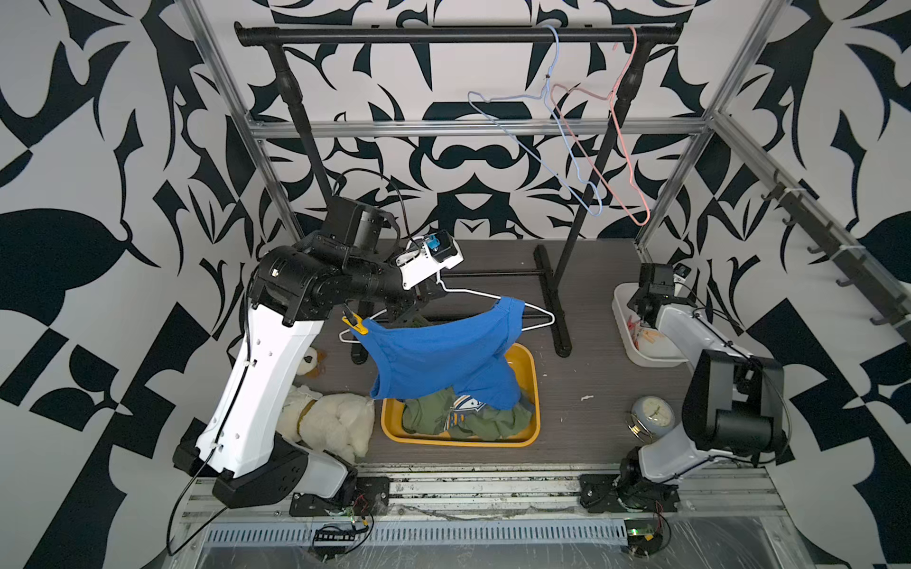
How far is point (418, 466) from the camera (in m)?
0.81
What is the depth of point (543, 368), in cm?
94.8
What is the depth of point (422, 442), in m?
0.80
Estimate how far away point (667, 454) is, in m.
0.59
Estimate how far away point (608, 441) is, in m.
0.83
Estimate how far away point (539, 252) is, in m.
1.17
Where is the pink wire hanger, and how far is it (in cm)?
(637, 189), 113.4 cm
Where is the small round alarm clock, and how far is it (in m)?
(650, 416), 0.819 m
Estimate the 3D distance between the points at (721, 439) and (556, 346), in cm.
51.5
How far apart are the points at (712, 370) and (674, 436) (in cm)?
16.6
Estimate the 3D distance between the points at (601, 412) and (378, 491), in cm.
54.0
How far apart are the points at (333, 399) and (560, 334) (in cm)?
59.1
